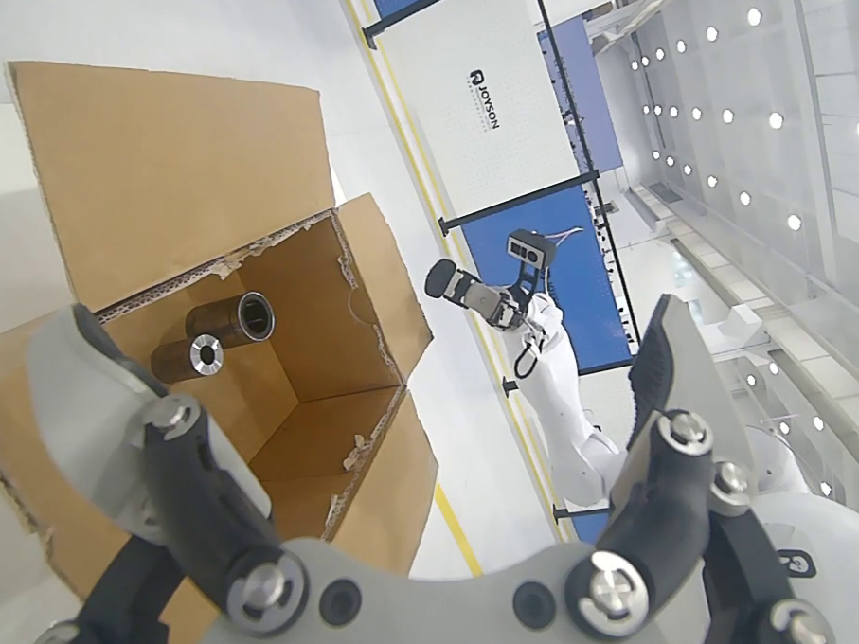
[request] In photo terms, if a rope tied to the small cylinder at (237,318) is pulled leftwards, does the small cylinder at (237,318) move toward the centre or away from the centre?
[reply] away from the centre
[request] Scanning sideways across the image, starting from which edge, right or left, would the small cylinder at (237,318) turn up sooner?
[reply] left
